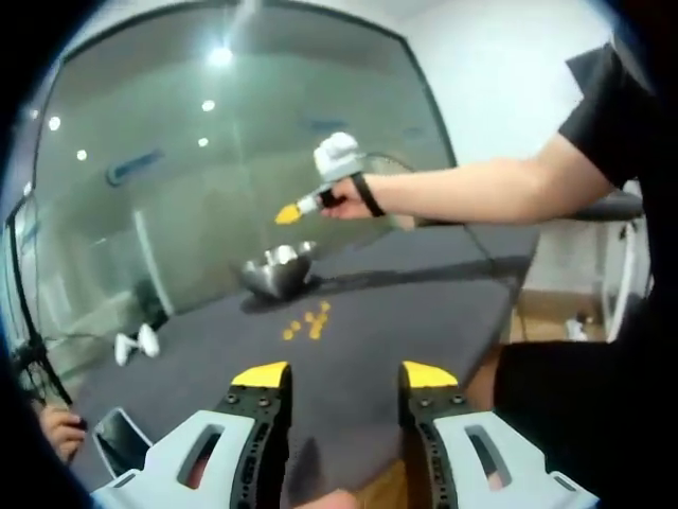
range to the spot at pixel (305, 99)	80cm
the spot at pixel (366, 365) observed depth	21cm
more remote of the spot at pixel (369, 315) and the spot at pixel (498, 313)	the spot at pixel (369, 315)
measured depth of the spot at pixel (336, 369)	21cm
